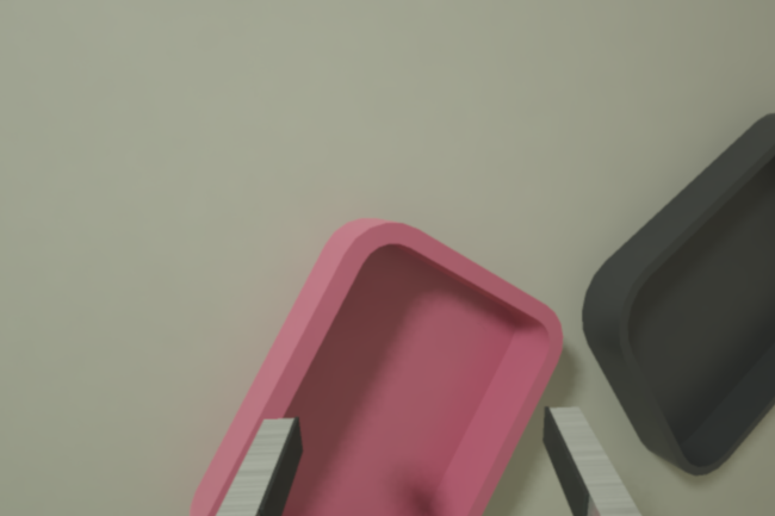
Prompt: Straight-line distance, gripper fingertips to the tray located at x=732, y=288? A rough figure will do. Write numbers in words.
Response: twenty-six centimetres

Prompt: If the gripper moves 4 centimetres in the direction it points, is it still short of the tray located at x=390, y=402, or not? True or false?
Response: true

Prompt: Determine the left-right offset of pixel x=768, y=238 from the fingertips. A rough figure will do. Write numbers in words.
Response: right by twenty-three centimetres

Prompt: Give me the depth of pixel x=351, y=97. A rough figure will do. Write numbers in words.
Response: nineteen centimetres

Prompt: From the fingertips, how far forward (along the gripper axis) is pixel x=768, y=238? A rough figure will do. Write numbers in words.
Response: eighteen centimetres

